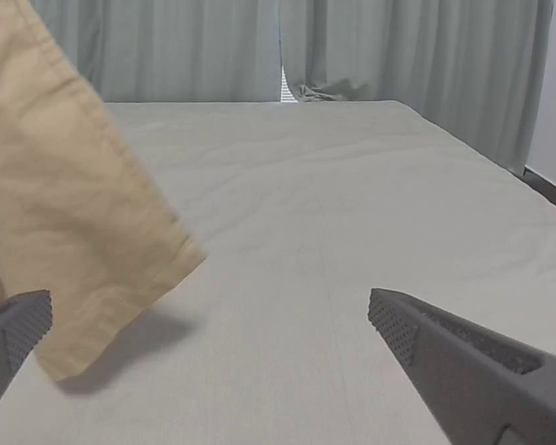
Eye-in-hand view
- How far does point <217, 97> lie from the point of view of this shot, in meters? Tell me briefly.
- Point <217, 97> sits 1.394 meters from the camera.
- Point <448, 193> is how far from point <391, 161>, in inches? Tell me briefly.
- Taking depth into account, point <391, 161> and point <448, 193> are 7.5 inches apart.
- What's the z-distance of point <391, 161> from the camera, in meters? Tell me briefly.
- Point <391, 161> sits 0.919 meters from the camera.
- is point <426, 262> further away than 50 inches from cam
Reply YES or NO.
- NO
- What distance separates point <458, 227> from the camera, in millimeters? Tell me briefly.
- Point <458, 227> has a depth from the camera of 659 millimeters.
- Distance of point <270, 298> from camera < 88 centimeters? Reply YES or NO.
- YES
